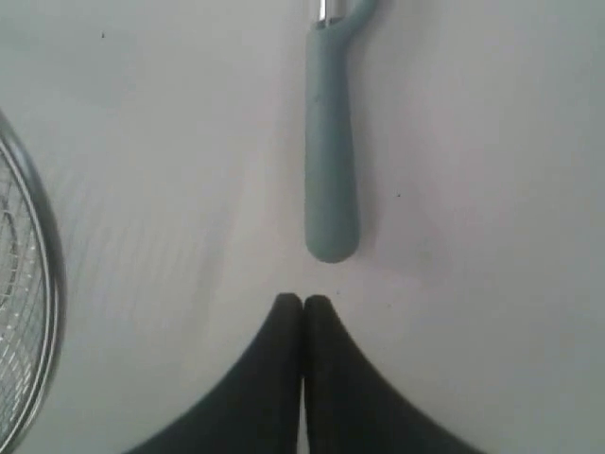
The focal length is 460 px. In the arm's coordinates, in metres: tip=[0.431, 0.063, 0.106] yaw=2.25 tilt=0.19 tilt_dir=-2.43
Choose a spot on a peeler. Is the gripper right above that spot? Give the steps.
Peeler: at (331, 186)
Where the gripper would land: (303, 247)
Offset right in the picture: about 0.010 m
Offset up in the picture: about 0.029 m
Picture right, in the arm's axes = (cos(yaw), sin(yaw)) = (cos(2.25), sin(2.25)) = (-0.628, 0.778)
Picture up, in the arm's axes = (-sin(yaw), cos(yaw)) = (-0.778, -0.628)
Move = offset right * picture right + offset up * picture up = 0.010 * (-0.628, 0.778) + 0.029 * (-0.778, -0.628) = (-0.029, -0.010) m
New position = tip + move = (0.431, 0.063) + (-0.029, -0.010) = (0.402, 0.053) m
Length of the move = sqrt((-0.029)^2 + (-0.010)^2) = 0.031 m
Lined up (within 0.02 m)? 0.031 >= 0.02, so no
